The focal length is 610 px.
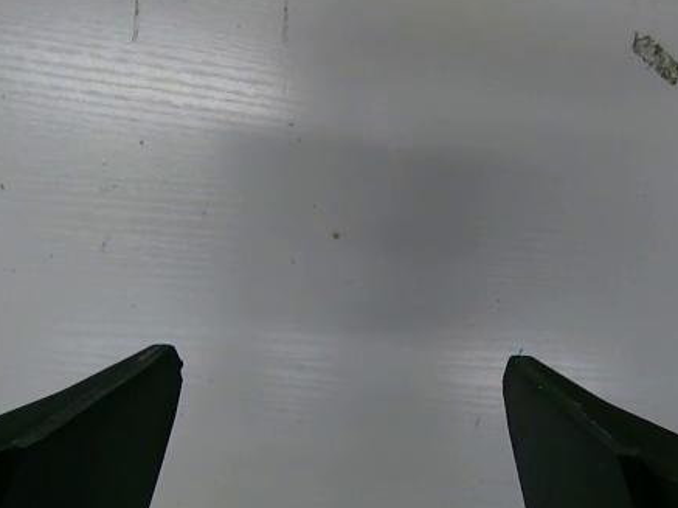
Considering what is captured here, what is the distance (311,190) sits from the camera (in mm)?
293

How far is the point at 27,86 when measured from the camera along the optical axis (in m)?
0.275

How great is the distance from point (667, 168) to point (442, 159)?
0.115 metres

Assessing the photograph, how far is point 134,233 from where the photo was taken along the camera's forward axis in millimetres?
294

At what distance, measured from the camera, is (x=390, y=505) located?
1.127 ft

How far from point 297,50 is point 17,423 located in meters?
0.220

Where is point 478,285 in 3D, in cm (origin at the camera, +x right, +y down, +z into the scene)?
(7.2, 1.6, 31.0)

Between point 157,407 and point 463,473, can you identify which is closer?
point 157,407

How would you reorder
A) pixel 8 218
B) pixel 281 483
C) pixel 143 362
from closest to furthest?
pixel 143 362 → pixel 8 218 → pixel 281 483

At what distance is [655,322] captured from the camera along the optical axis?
32.1 centimetres

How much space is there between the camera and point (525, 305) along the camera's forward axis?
0.315 meters

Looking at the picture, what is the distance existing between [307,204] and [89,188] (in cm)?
10.1

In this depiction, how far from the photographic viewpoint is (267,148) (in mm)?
287

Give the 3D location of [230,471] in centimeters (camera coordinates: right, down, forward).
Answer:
(-6.0, 12.0, 33.2)

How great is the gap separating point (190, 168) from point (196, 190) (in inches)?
0.41

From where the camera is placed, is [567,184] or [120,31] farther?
[567,184]

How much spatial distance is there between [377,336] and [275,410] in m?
0.069

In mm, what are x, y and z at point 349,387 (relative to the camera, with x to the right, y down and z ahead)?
(6, 71, 322)

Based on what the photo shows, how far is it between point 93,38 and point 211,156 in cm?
6.9

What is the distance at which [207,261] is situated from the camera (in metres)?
0.300

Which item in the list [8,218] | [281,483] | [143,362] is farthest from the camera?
[281,483]

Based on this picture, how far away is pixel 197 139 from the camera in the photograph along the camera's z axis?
0.935ft

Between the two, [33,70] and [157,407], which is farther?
[33,70]
